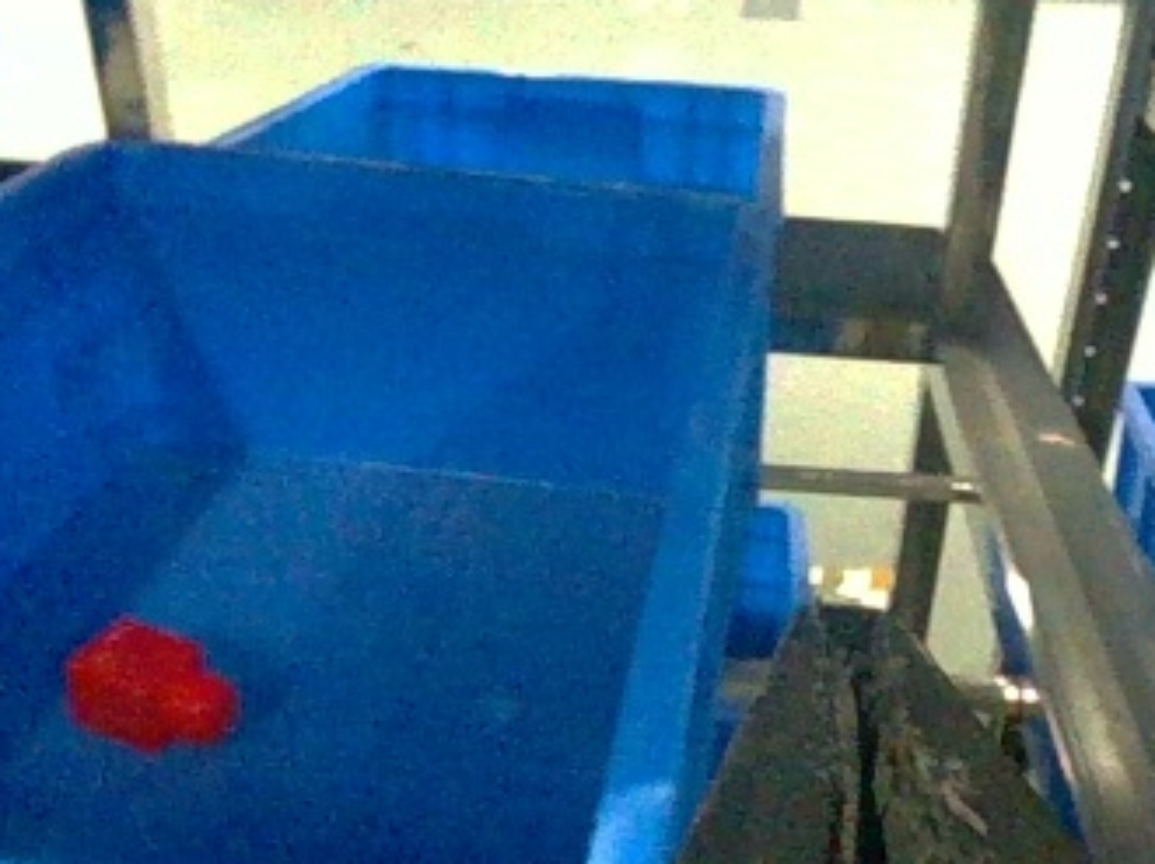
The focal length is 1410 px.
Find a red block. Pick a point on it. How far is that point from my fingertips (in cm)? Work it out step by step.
Where the fingertips would meet: at (837, 657), depth ≈ 10.1 cm
Red block: at (152, 683), depth ≈ 52.0 cm
Ahead = object depth - fingertip depth = 52.0 - 10.1 = 41.9 cm
Right of the fingertips ≈ -21.7 cm
Down from the fingertips ≈ 10.5 cm
Distance = √(ahead² + right² + down²) = √(41.9² + (-21.7)² + 10.5²) = 48.3 cm
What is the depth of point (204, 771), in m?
0.521
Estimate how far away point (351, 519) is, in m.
0.678
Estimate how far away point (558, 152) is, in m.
1.097
